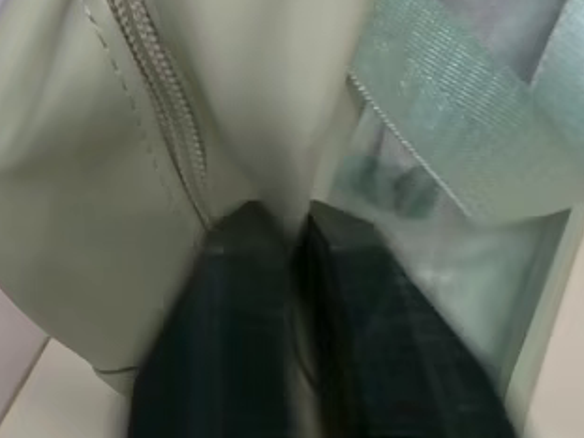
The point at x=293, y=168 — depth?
About 9.2 centimeters.
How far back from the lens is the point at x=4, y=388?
About 27.0 centimeters.
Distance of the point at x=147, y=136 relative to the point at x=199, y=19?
About 2.2 centimeters.
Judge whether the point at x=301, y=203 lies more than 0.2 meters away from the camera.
No.
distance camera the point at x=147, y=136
About 11.1 centimeters.
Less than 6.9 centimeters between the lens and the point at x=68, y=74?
No.
